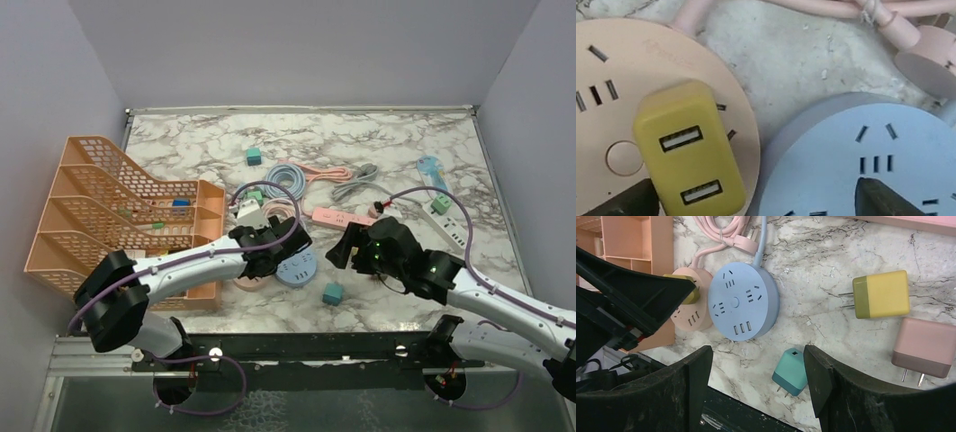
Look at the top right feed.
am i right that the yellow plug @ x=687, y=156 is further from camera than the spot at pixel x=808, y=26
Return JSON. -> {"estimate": false}
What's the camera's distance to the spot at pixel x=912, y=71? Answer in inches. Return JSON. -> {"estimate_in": 8.3}
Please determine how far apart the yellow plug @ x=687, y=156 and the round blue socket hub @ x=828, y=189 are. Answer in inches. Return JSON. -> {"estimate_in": 3.1}
